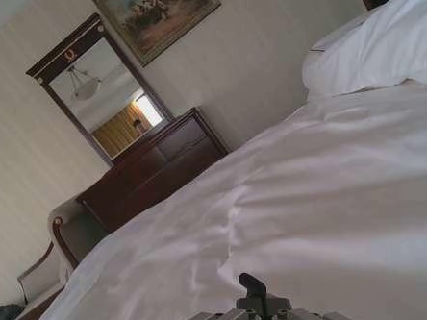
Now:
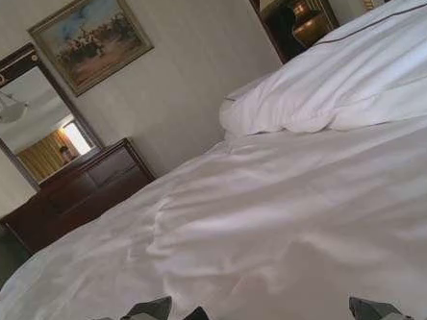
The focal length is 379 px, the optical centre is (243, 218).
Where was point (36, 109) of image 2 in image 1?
[109, 83]
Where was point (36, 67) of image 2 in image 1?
[102, 39]
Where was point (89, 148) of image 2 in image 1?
[160, 120]
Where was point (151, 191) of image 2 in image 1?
[224, 170]
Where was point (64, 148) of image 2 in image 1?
[137, 121]
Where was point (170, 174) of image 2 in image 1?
[246, 147]
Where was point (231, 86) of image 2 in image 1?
[307, 42]
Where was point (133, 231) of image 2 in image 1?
[201, 230]
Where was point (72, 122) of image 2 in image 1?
[144, 94]
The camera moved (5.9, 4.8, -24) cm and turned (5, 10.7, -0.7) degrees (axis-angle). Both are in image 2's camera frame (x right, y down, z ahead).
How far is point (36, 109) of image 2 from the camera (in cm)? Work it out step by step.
Match in image 1: (109, 83)
Lens distortion: small
With the camera's turn undone = (109, 83) rotated by (-5, -10.7, 0.7) degrees = (30, 107)
Shift in x = 30 - 36 = -6 px, too small to triangulate
Depth ≈ 312.6 cm
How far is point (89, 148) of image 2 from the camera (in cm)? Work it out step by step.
Match in image 1: (160, 120)
Lens distortion: small
With the camera's turn undone = (160, 120) rotated by (-5, -10.7, 0.7) degrees = (85, 148)
Shift in x = 85 - 89 = -4 px, too small to triangulate
Depth ≈ 328.6 cm
